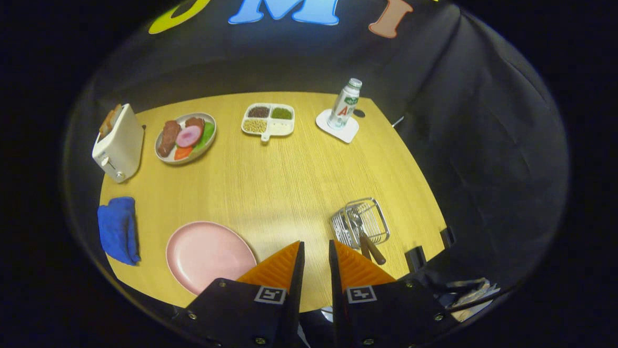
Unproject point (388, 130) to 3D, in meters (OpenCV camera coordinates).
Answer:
(0.350, -0.220, 0.670)

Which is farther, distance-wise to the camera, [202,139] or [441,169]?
[441,169]

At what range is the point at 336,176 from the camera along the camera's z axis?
17.82 inches

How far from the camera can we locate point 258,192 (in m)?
0.373

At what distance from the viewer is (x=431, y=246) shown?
1.223ft

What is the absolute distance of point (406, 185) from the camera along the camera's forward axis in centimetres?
49.7

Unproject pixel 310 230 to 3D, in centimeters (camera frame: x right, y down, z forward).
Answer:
(0.3, 14.1, 34.8)

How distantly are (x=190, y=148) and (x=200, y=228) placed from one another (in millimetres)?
243

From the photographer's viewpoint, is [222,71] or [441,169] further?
[441,169]

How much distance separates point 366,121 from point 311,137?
0.987 feet

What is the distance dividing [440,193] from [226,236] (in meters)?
0.903

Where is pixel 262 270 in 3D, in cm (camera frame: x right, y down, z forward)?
(-3.2, 7.4, 9.2)

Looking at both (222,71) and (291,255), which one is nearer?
(291,255)

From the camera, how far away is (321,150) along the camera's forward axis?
49.8cm

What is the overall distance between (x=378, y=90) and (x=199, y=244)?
95.7 cm

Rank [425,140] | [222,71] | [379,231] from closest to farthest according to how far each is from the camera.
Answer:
[379,231], [222,71], [425,140]

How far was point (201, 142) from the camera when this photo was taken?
1.271ft

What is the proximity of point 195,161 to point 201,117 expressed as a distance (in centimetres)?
19.1

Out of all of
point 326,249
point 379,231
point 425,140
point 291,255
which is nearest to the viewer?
point 291,255

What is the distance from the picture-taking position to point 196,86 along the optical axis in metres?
0.460

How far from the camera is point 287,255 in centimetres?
11.7

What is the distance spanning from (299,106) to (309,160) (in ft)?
1.015

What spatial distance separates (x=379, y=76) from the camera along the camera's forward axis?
1.994 feet
